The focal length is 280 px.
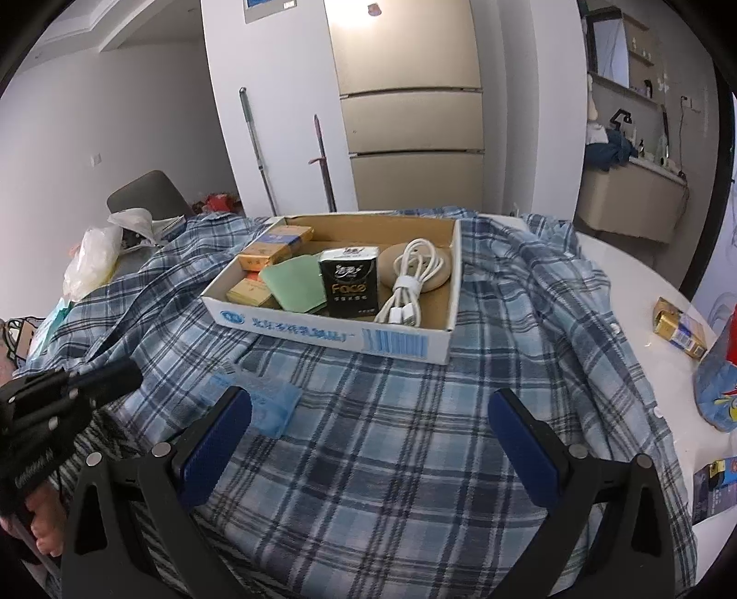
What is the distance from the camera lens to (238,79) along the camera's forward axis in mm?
1153

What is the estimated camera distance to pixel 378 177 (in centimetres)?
104.1

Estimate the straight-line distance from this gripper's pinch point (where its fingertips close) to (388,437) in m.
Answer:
0.070

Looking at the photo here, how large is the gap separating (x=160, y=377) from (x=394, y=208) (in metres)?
1.062

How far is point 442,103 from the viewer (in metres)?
0.795

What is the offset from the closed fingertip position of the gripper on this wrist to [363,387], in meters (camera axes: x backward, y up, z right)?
(-0.079, -0.024, -0.004)

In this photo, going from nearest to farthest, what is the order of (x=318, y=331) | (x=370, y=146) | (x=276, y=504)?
(x=276, y=504) < (x=318, y=331) < (x=370, y=146)

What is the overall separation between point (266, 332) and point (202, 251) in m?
0.243

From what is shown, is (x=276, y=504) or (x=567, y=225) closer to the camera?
(x=276, y=504)

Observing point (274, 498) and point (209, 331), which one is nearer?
point (274, 498)

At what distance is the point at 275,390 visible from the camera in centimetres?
18.5

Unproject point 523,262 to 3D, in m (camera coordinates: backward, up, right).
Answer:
(-0.261, 0.047, 0.163)

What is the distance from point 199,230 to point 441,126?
88.5 cm

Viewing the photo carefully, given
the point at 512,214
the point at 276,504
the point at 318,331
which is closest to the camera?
the point at 276,504

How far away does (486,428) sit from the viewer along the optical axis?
16.9 centimetres

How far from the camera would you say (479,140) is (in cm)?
86.0

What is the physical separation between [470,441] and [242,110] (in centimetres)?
190.5

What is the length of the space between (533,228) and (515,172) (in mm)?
1138

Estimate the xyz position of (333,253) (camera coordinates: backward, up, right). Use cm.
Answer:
(-23.4, 4.6, -2.8)

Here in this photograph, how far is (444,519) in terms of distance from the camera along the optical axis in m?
0.126

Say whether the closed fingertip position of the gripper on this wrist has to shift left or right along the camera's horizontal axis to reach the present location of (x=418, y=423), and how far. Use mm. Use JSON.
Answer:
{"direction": "right", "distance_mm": 34}

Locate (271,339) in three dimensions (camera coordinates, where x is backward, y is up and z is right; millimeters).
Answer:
(-260, -30, -91)

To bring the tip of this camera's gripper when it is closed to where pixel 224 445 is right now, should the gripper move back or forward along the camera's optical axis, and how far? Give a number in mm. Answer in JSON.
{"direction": "back", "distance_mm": 51}

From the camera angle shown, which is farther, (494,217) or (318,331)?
(494,217)

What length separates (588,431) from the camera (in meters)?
0.129

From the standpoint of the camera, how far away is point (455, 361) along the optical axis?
0.710 ft

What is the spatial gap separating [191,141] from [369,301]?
11.297ft
